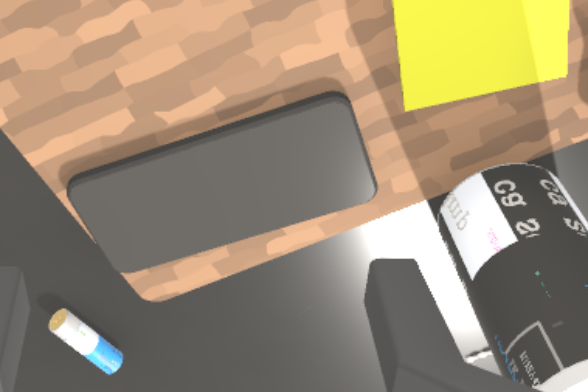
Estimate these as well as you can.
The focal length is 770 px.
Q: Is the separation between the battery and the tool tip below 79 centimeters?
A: Yes.
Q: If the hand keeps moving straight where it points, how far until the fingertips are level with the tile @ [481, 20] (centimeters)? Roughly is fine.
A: 22
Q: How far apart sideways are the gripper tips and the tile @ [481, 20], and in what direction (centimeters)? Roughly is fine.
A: right 13
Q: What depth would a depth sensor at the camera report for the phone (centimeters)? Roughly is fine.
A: 38
